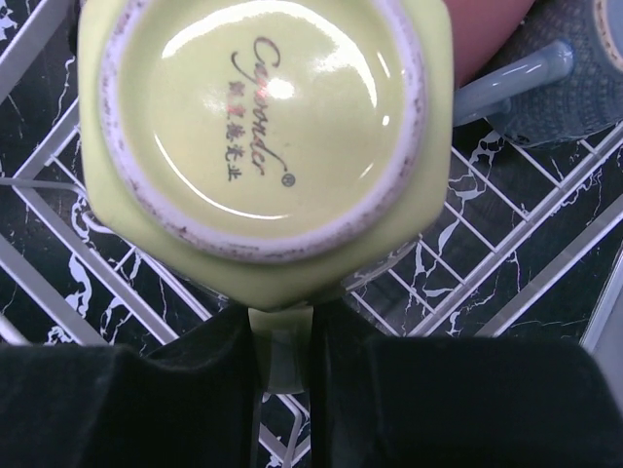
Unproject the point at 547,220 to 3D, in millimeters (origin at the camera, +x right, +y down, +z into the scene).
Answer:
(166, -12, 268)

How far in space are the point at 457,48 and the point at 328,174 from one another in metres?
0.135

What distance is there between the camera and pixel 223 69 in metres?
0.069

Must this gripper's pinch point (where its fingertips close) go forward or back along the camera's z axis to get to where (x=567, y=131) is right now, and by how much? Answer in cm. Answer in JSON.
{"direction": "forward", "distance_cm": 3.3}

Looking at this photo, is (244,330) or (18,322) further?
(18,322)

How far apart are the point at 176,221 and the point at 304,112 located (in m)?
0.030

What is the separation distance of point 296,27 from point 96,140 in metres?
0.042

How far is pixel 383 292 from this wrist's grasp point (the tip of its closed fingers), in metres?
0.148

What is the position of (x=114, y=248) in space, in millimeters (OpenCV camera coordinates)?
(-157, 8, 302)

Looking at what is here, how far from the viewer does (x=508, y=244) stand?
22.6 centimetres

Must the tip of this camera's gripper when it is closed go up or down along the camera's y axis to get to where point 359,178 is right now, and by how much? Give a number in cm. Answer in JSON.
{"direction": "up", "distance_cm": 2.8}

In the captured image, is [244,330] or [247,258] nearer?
[247,258]

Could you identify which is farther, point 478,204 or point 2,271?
point 2,271

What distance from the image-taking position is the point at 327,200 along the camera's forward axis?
0.071 metres

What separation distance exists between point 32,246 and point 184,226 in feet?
1.040

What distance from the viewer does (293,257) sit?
7.1 centimetres

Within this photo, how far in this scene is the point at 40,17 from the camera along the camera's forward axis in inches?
7.24

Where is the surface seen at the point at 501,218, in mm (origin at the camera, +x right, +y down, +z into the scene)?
(135, -13, 270)

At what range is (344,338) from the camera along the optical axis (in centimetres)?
8.2

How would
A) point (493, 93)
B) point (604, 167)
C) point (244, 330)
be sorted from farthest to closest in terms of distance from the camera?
point (604, 167) > point (493, 93) > point (244, 330)

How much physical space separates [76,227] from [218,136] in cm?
29.1

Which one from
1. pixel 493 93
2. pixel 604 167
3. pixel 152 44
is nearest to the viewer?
pixel 152 44

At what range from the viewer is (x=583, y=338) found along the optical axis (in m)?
0.272

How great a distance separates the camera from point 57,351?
0.108ft

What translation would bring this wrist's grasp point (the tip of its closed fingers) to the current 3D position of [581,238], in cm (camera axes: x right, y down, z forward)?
(13.0, -1.6, 2.2)

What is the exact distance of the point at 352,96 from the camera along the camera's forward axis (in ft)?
0.230
